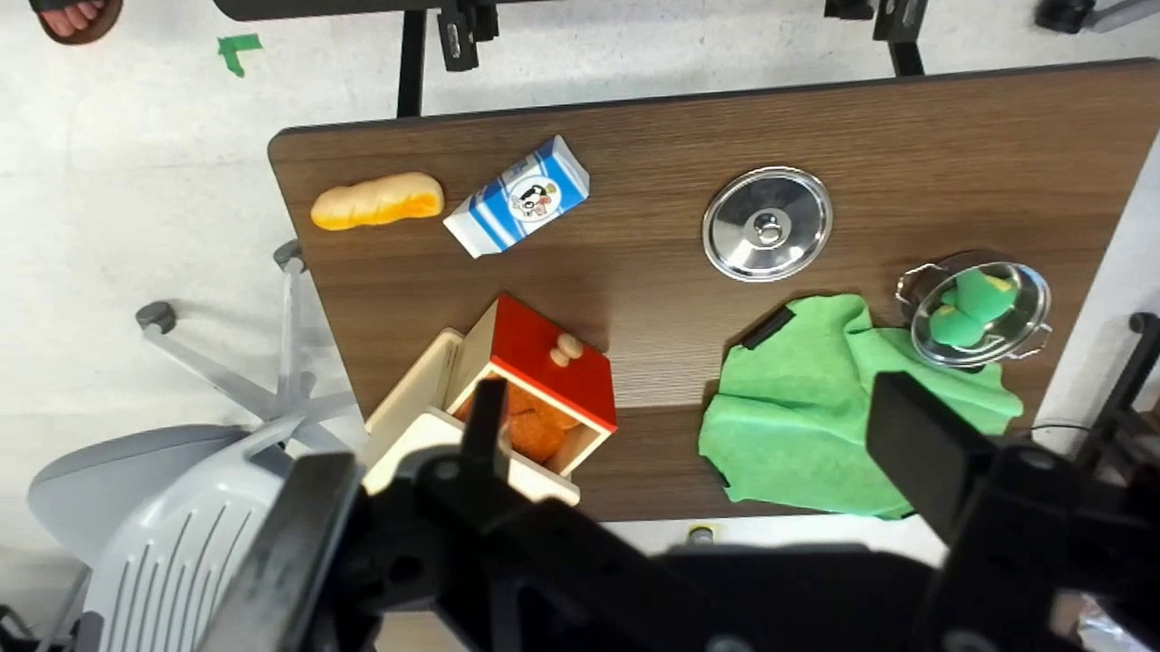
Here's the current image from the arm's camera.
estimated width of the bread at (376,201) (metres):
0.033
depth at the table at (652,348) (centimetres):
58.2
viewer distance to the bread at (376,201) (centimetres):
48.6
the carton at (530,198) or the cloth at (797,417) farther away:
cloth
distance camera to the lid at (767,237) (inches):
20.1
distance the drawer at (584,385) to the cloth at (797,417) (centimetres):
20.5
